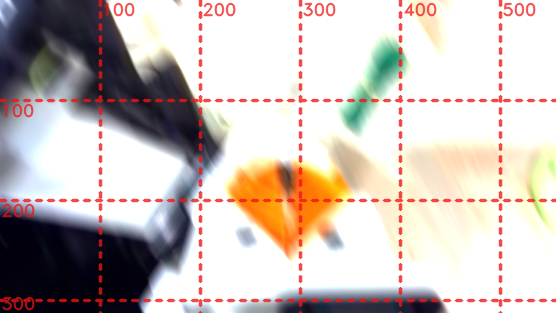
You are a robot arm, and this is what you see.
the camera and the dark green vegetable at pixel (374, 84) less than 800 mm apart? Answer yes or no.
Yes.
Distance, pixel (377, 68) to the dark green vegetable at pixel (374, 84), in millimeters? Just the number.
16
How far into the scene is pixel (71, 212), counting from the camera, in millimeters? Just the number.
175
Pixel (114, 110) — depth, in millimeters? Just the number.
248
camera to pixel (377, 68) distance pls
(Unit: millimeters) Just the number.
332
